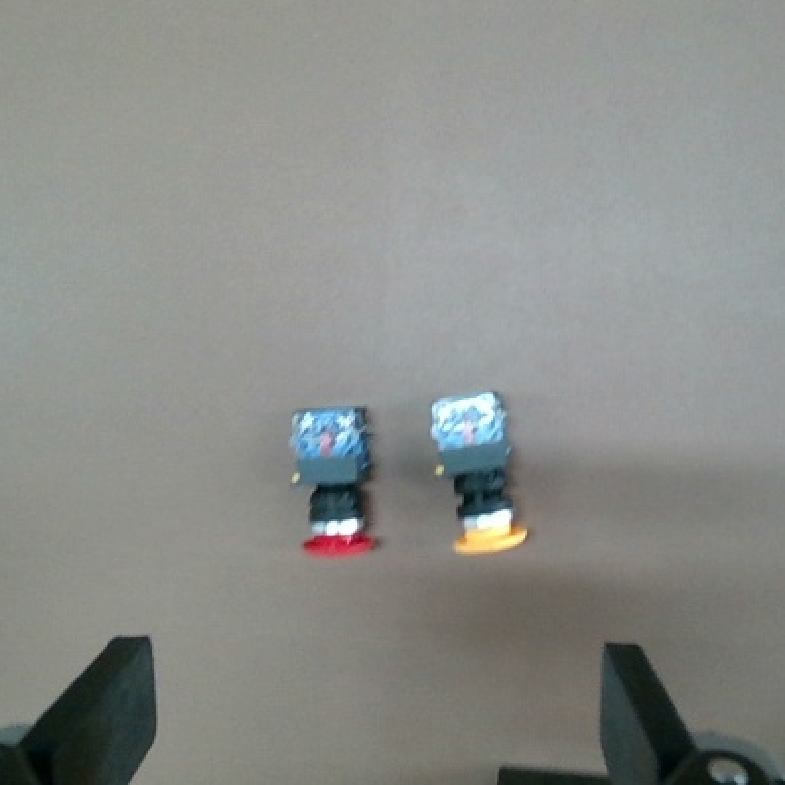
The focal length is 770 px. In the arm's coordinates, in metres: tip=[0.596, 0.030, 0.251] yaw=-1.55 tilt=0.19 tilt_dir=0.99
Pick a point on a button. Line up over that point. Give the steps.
Button: pixel (334, 480)
Spot straight below the gripper: (481, 496)
Offset right in the image ≈ -0.076 m
Offset up in the image ≈ 0.009 m
Image right, in the arm's axes = (cos(yaw), sin(yaw)) = (cos(-1.55), sin(-1.55)) = (0.021, -1.000)
Image up, in the arm's axes = (-sin(yaw), cos(yaw)) = (1.000, 0.021)
Move = offset right × image right + offset up × image up = -0.076 × (0.021, -1.000) + 0.009 × (1.000, 0.021) = (0.007, 0.076) m
New position = tip + move = (0.596, 0.030) + (0.007, 0.076) = (0.603, 0.106) m
Length of the move = √(0.007² + 0.076²) = 0.076 m
Lined up before the move (within 0.02 m)? 0.076 ≥ 0.02, so no
